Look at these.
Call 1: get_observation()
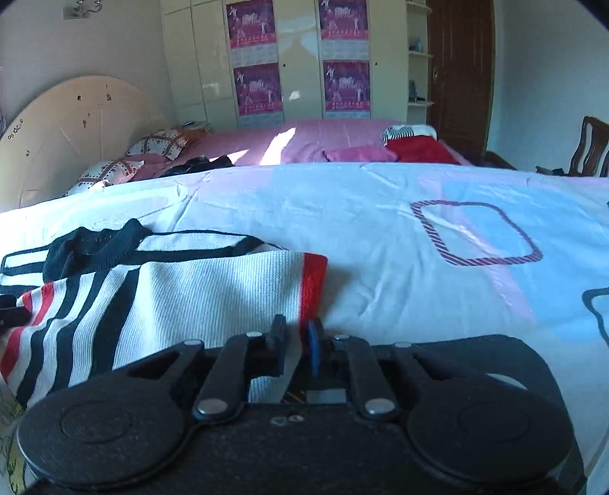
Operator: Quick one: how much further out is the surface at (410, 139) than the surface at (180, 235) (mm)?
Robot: 920 mm.
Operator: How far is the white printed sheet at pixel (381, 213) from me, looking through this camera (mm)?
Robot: 263 mm.
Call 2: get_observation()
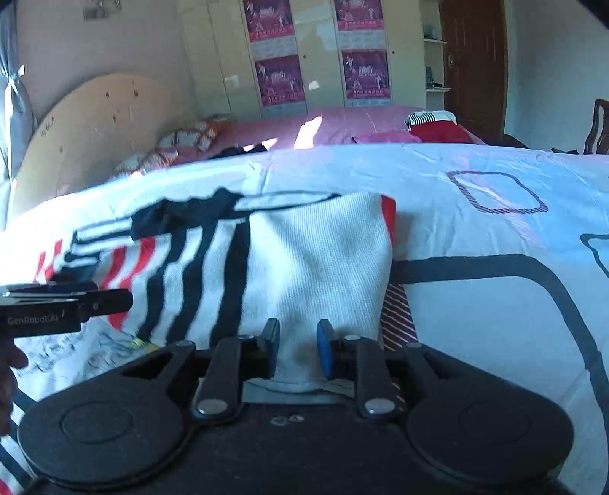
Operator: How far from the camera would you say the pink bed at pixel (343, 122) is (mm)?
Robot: 1486 mm.
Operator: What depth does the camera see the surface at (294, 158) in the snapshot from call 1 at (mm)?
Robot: 1111 mm.
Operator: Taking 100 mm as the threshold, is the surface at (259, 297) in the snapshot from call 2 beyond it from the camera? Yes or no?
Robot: Yes.
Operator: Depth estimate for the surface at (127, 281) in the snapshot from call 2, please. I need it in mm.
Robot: 243 mm.
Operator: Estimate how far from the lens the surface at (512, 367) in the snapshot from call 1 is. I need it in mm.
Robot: 124 mm.
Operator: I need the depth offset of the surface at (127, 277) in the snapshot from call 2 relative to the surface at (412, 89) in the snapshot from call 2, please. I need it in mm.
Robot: -1850 mm.
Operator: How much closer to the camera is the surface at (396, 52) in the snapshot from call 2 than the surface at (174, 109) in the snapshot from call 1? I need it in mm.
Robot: 308 mm.
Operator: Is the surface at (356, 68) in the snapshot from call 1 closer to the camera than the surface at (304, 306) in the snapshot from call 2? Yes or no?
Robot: No.
